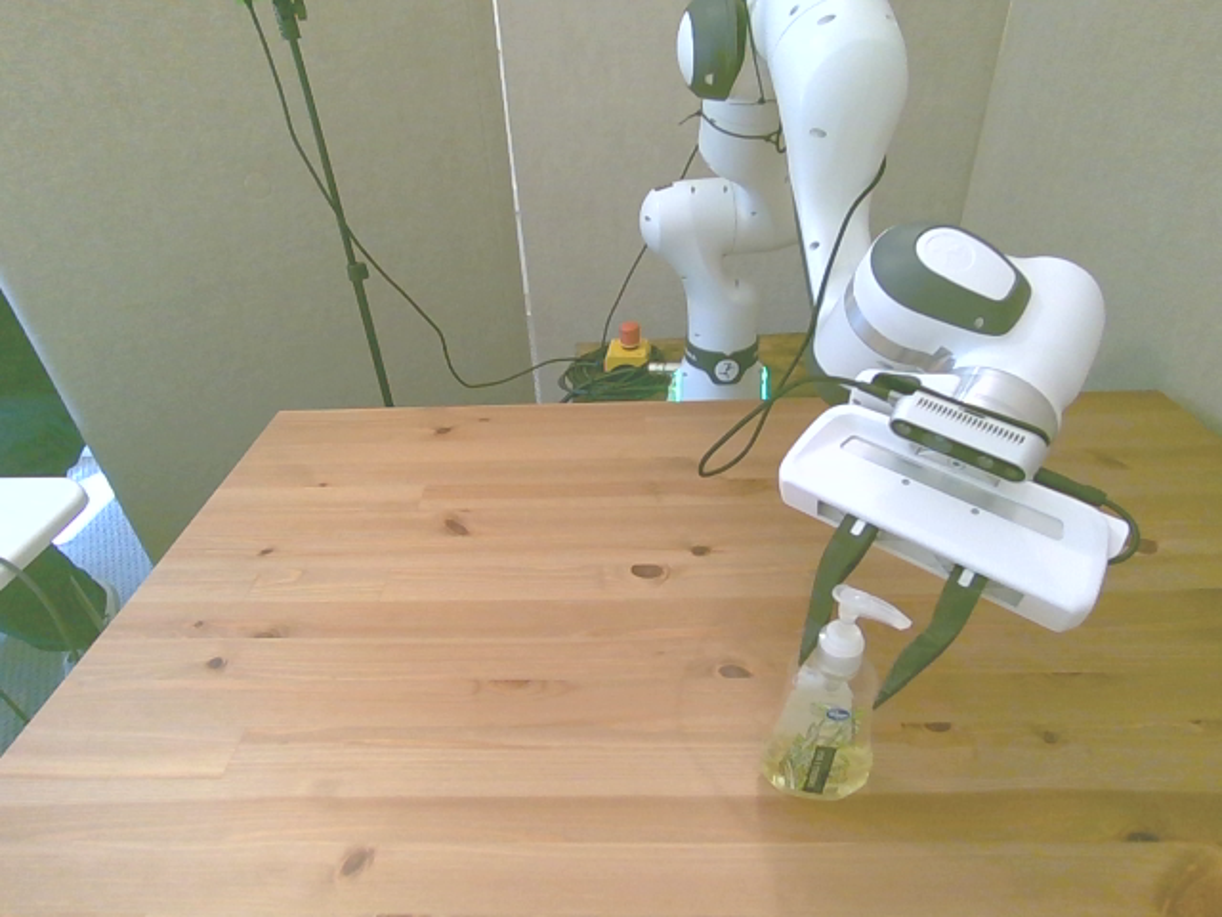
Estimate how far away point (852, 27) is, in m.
0.588
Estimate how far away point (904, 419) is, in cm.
50.4
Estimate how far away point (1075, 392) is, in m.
0.505
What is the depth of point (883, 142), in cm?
63.0
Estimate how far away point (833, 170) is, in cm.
64.1
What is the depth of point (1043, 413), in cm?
47.6
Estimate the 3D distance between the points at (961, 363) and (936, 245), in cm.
8.2
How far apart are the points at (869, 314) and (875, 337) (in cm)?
1.8
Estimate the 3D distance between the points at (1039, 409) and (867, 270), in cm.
14.4
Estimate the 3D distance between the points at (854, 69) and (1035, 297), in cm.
23.3
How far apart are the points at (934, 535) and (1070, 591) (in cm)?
7.6
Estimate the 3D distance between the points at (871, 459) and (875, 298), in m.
0.112
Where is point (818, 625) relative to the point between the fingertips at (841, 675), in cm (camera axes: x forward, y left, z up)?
0.9, 1.1, 2.7
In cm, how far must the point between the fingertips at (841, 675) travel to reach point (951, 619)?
7.1
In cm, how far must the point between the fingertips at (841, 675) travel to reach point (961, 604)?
8.2
